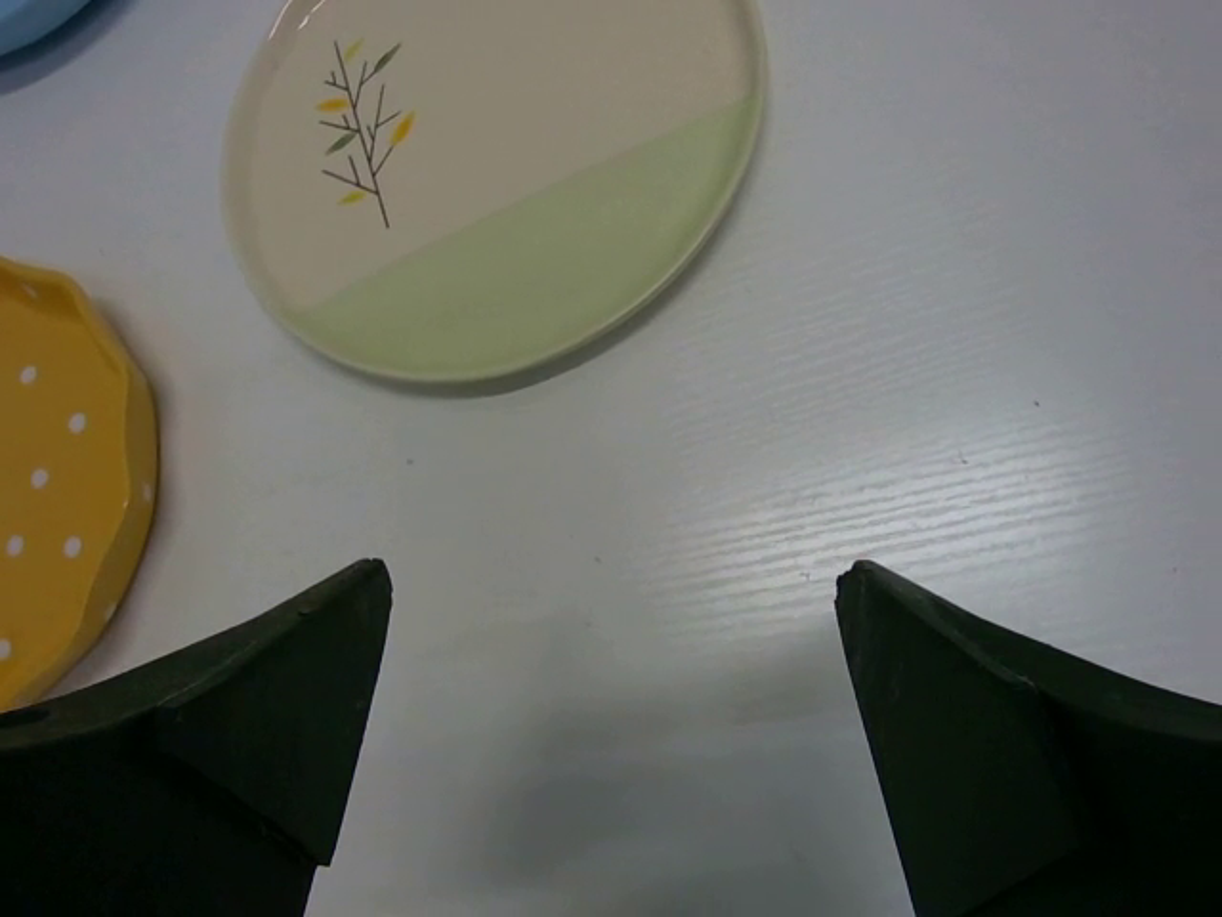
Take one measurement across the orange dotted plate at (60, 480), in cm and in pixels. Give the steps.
Physical size: about 13.9 cm
Edge pixels: (80, 289), (80, 660)
Apparent size = 660 - 289 = 371 px
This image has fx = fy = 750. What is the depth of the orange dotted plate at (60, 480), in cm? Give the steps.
Distance from the camera = focal length * physical size / apparent size = 750 * 13.9 / 371 = 28.1 cm
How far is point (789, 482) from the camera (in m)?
0.229
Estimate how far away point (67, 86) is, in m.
0.339
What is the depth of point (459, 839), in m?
0.230
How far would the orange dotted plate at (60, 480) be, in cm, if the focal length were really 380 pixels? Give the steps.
Distance from the camera = focal length * physical size / apparent size = 380 * 13.9 / 371 = 14.2 cm
